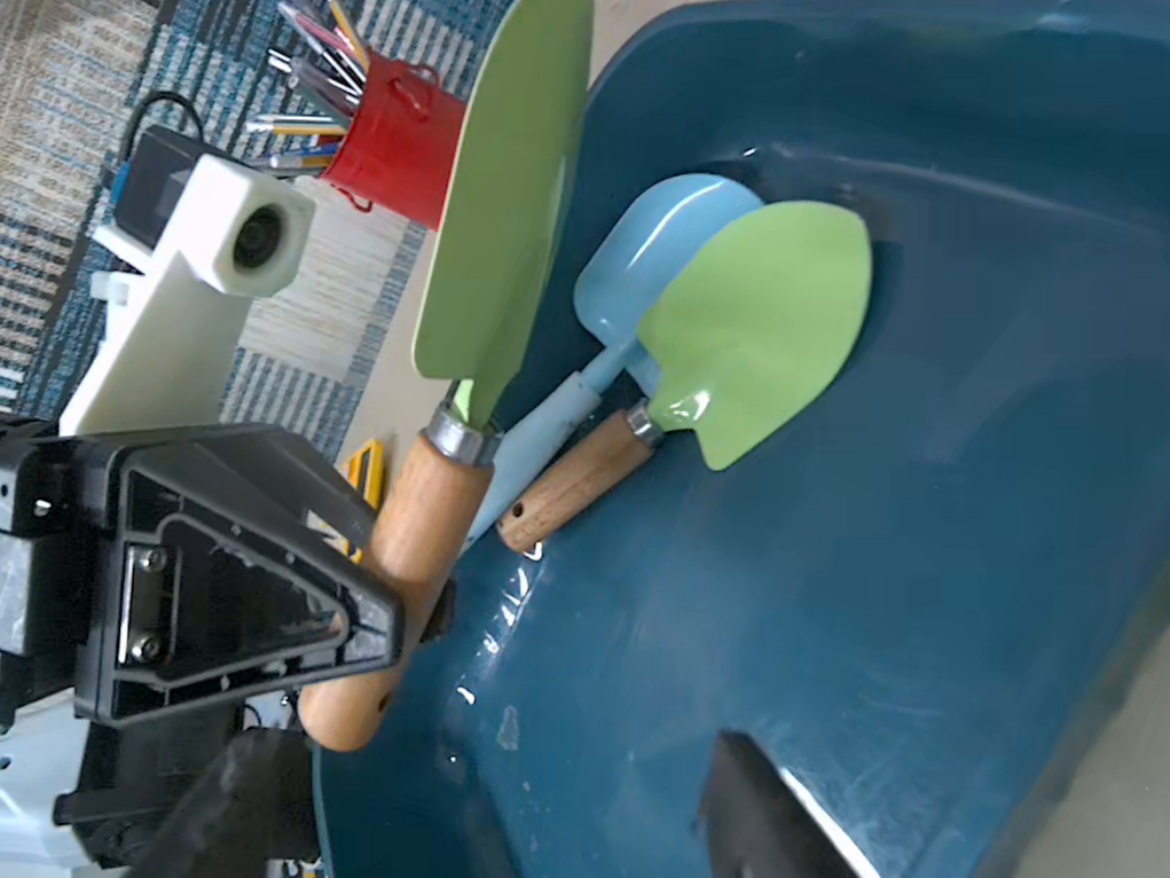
[request] Would you mind estimating how wide the pale green blade located at column 751, row 327 is? No need to be exact.
[reply] The pale green blade located at column 751, row 327: about 0.07 metres.
[request] What's the range from the camera to the pale green blade located at column 751, row 327? No need to be exact.
[reply] Its depth is about 0.29 metres.
[request] So how long's the pale green blade located at column 751, row 327? No need to be exact.
[reply] 0.10 metres end to end.
